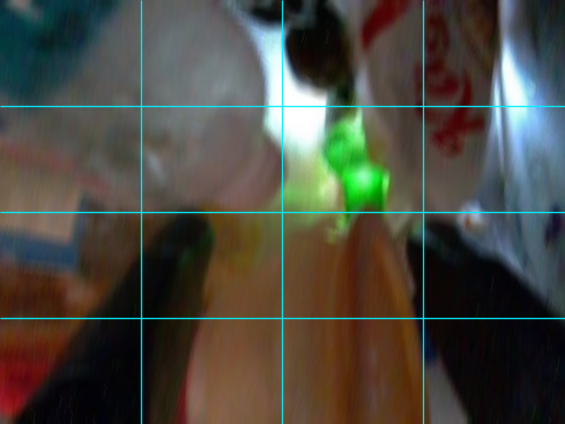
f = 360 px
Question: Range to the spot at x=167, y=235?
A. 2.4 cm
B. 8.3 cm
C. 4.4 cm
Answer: B

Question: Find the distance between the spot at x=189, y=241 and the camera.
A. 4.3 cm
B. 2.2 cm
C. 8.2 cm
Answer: C

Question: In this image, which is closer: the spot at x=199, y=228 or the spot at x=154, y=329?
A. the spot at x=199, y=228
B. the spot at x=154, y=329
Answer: B

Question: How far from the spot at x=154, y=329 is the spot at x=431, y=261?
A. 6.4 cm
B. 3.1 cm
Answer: A

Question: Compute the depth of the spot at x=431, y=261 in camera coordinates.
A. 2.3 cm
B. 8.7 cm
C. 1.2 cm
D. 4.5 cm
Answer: B

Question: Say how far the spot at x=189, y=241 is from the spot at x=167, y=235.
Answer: 0.5 cm

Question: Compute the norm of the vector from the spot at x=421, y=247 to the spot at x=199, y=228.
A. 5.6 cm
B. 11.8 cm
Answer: A

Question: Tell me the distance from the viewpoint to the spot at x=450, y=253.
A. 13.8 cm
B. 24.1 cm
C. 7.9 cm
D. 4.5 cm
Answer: C

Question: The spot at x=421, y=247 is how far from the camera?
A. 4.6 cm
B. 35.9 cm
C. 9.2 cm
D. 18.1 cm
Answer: C

